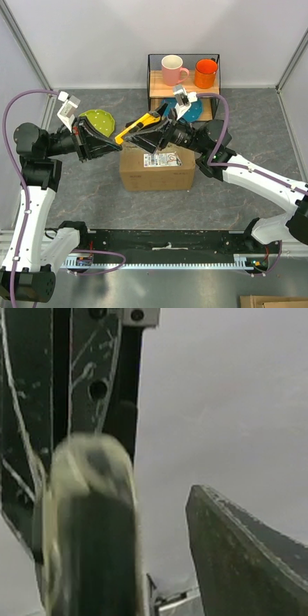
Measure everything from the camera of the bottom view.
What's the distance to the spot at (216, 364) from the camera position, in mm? approximately 675 mm
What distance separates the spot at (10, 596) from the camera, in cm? approximately 83.1 cm
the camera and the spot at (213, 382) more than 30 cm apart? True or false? true
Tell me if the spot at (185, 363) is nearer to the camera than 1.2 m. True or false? true
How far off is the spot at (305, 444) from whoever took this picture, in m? approximately 0.734 m
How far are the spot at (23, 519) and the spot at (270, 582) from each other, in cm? approximately 15.1 cm
